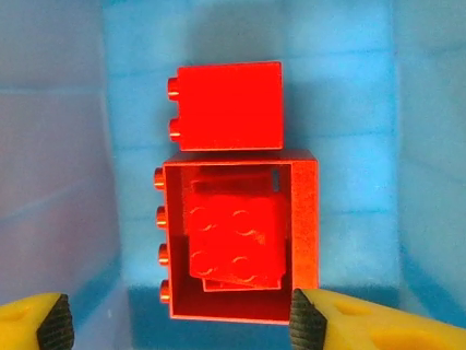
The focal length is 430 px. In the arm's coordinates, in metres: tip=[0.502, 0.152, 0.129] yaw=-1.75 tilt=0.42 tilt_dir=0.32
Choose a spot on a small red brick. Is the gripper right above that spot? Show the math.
Small red brick: at (236, 242)
Where the gripper would land: (216, 233)
Offset right in the image ≈ 0.008 m
Offset up in the image ≈ -0.004 m
Image right, in the arm's axes = (cos(yaw), sin(yaw)) = (cos(-1.75), sin(-1.75)) = (-0.178, -0.984)
Image up, in the arm's axes = (-sin(yaw), cos(yaw)) = (0.984, -0.178)
Move = offset right × image right + offset up × image up = 0.008 × (-0.178, -0.984) + (-0.004) × (0.984, -0.178) = (-0.005, -0.007) m
New position = tip + move = (0.502, 0.152) + (-0.005, -0.007) = (0.497, 0.145) m
Distance to move = √((-0.005)² + (-0.007)²) = 0.009 m
Lined up (within 0.02 m)? 0.009 < 0.02, so yes
